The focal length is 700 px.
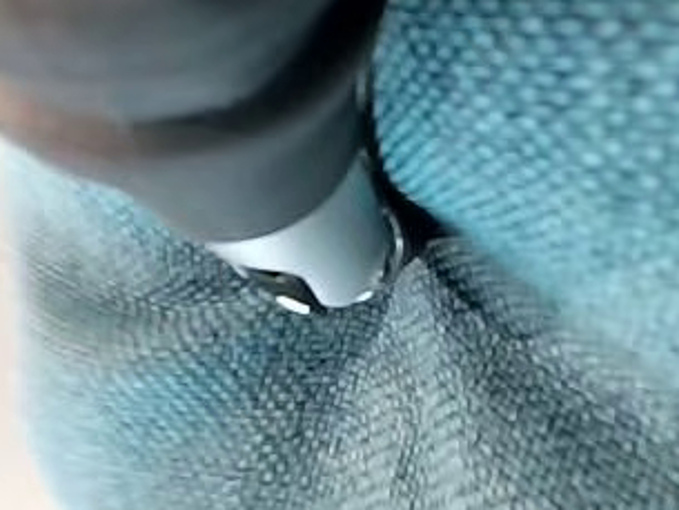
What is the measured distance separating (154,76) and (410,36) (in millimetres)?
34

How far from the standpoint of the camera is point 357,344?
10.2 centimetres

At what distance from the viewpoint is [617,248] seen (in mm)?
79

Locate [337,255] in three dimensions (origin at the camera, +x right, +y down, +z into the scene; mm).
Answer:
(0, 0, 95)

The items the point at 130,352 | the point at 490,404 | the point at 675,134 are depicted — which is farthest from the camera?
the point at 130,352

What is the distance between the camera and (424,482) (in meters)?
0.093

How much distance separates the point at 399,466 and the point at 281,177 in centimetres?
4.3

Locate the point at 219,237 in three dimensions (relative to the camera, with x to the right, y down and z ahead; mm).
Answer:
(-15, -2, 93)

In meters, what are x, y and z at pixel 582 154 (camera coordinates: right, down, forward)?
(0.027, -0.011, 0.077)

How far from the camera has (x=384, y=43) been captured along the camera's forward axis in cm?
8.4

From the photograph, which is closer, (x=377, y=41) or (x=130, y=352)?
(x=377, y=41)

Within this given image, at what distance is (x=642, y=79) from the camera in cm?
6.8

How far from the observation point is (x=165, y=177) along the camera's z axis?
7.8 cm

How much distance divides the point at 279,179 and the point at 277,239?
0.044 ft

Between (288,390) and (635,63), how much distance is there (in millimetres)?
66

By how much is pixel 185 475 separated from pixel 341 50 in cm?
7.5

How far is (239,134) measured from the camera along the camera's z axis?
0.240ft

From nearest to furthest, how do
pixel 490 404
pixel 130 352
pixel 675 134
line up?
pixel 675 134 < pixel 490 404 < pixel 130 352

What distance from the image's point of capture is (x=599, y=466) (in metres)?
0.084

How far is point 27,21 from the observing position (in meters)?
0.061

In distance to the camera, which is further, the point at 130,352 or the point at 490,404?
the point at 130,352

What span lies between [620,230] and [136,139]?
0.054m
